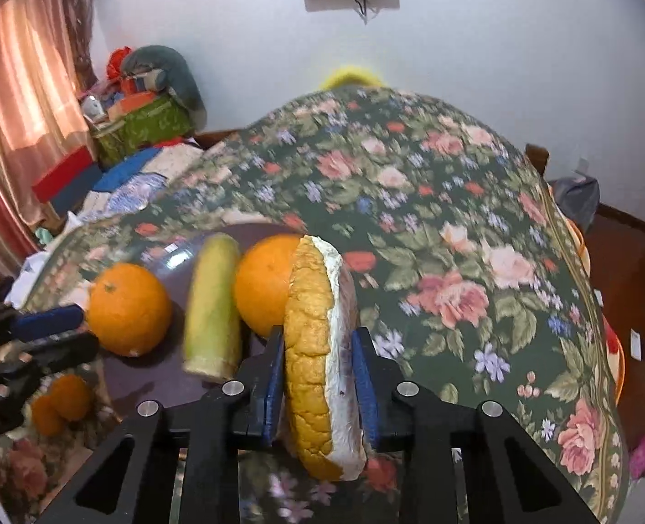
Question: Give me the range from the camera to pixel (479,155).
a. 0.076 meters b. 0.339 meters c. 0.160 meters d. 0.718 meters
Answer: b. 0.339 meters

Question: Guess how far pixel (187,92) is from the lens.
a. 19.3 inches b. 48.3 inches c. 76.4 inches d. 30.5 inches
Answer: b. 48.3 inches

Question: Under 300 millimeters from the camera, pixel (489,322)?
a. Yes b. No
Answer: a. Yes

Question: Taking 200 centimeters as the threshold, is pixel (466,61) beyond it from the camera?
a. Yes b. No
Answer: b. No

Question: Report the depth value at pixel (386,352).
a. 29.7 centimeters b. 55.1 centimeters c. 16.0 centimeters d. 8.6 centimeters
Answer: c. 16.0 centimeters

